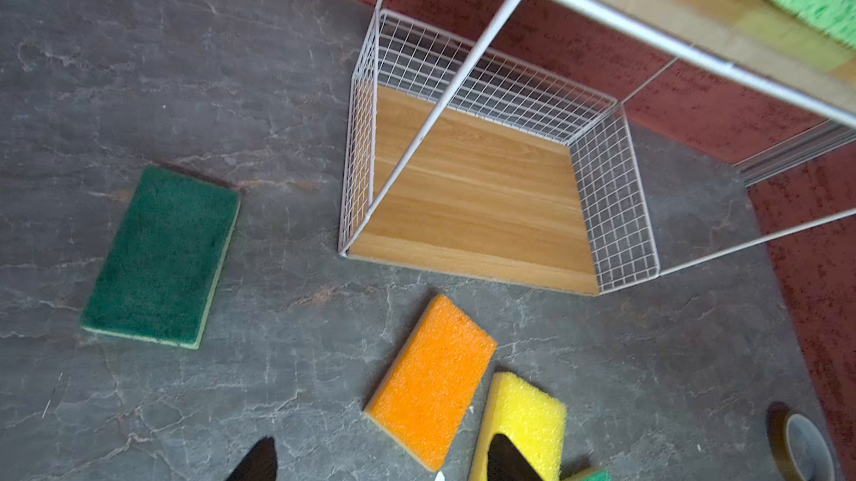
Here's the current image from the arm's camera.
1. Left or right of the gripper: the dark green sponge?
left
